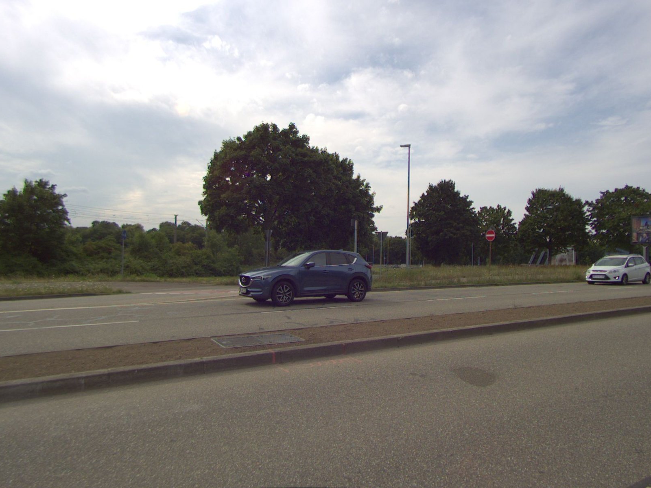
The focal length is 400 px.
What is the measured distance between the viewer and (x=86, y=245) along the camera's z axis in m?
56.5

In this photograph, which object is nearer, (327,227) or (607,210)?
(327,227)

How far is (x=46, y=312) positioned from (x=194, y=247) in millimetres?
65140

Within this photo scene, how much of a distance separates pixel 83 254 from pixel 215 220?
128ft

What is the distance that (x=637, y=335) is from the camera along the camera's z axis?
24.6ft

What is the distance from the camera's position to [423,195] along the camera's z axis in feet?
226

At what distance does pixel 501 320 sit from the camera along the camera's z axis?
7785mm

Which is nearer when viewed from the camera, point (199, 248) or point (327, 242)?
point (327, 242)

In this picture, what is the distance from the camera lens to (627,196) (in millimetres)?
67895

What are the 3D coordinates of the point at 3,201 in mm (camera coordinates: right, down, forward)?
(-36210, -4530, 43137)

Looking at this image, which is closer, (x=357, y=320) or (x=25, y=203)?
(x=357, y=320)

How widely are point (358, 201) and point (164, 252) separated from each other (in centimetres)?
3845

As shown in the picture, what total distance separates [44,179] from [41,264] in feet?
38.0

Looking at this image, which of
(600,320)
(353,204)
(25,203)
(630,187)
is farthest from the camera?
(630,187)

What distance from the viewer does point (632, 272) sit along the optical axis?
23772mm

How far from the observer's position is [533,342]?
6.77m

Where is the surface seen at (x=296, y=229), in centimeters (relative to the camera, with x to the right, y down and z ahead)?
(-276, -131, 3783)

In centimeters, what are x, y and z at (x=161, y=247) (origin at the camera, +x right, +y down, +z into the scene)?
(-2841, 46, 6796)

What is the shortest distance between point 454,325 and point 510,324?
4.20 ft

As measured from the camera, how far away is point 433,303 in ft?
39.2

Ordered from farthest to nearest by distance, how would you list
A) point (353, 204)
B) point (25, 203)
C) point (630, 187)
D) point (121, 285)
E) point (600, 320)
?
point (630, 187) → point (25, 203) → point (353, 204) → point (121, 285) → point (600, 320)

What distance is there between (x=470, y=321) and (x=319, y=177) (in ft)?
69.8

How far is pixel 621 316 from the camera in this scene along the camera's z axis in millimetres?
9600
